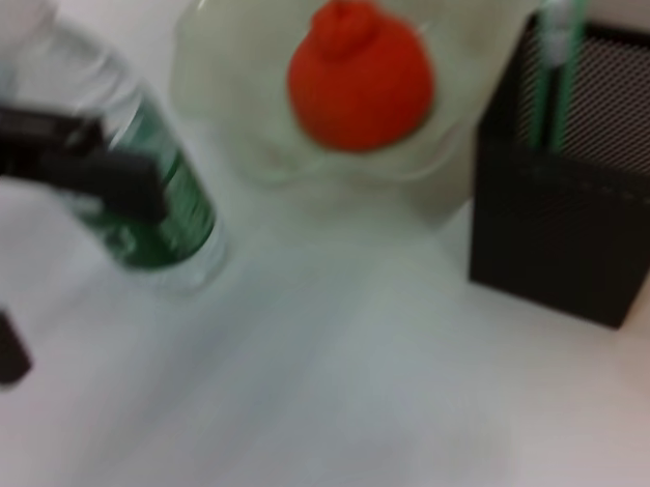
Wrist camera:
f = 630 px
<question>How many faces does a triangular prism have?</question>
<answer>A triangular prism has five faces.</answer>
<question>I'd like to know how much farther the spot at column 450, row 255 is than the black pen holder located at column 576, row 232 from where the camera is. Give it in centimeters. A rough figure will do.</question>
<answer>8</answer>
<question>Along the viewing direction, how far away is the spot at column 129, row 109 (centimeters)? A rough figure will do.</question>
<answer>25</answer>
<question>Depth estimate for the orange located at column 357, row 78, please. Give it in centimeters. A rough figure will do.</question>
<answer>33</answer>
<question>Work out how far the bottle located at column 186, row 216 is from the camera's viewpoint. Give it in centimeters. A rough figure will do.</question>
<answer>30</answer>
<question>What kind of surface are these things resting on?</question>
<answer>They are resting on a smooth, white surface.</answer>
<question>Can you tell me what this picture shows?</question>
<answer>A blurry close view shows a clear bottle with a green label, an orange-red fruit in a pale wavy-edged dish, and a black mesh holder on a white surface.</answer>
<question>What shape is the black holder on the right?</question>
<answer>It is boxy, with straight sides and square corners.</answer>
